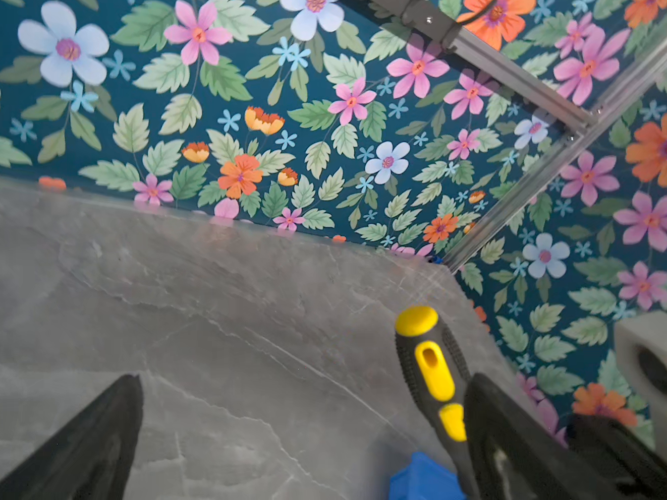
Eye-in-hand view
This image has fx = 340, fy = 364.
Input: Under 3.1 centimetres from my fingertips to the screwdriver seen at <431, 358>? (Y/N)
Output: N
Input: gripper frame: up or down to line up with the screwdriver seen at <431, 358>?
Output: down
